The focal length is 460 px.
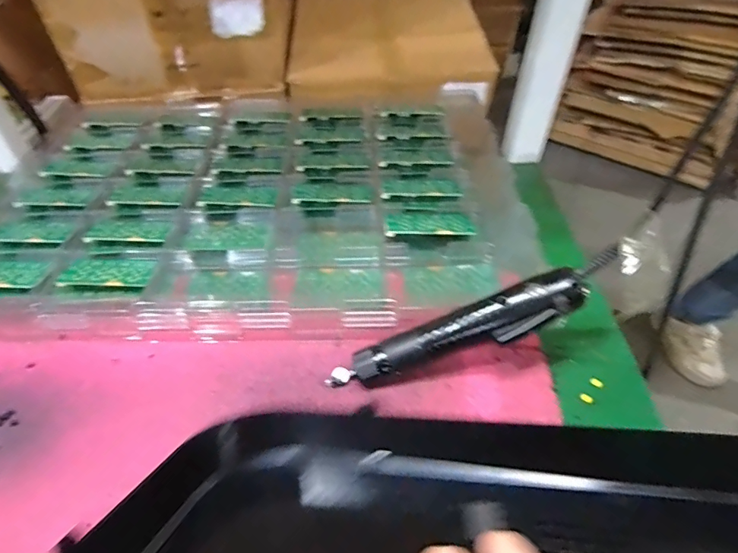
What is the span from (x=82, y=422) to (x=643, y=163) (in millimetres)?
1989

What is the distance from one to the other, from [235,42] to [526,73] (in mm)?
757

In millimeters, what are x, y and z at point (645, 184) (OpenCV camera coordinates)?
(1025, -345, 1837)

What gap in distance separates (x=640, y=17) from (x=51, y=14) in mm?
1747

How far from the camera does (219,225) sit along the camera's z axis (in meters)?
0.54

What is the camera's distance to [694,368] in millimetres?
1302

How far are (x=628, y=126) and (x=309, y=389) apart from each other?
1.83m

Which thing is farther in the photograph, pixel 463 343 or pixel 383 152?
pixel 383 152

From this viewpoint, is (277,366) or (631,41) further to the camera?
(631,41)

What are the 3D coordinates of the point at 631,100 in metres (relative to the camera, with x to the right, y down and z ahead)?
(0.935, -0.632, 1.759)

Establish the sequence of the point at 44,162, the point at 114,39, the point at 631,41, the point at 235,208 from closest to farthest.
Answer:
the point at 235,208 → the point at 44,162 → the point at 114,39 → the point at 631,41

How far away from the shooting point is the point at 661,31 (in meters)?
1.61

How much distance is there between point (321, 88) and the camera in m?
1.13

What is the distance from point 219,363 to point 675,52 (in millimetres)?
1837

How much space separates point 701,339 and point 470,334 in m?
1.21

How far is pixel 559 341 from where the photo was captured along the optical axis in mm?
461

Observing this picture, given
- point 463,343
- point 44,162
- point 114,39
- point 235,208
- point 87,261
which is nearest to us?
point 463,343

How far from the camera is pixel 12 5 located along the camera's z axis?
106.8 centimetres

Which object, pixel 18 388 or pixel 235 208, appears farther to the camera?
pixel 235 208

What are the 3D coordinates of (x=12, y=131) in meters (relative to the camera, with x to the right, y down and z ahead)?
(-0.582, -0.237, 0.702)

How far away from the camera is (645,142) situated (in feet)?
5.87

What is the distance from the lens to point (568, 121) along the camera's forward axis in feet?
6.23

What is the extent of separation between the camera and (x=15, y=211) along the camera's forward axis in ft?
1.76
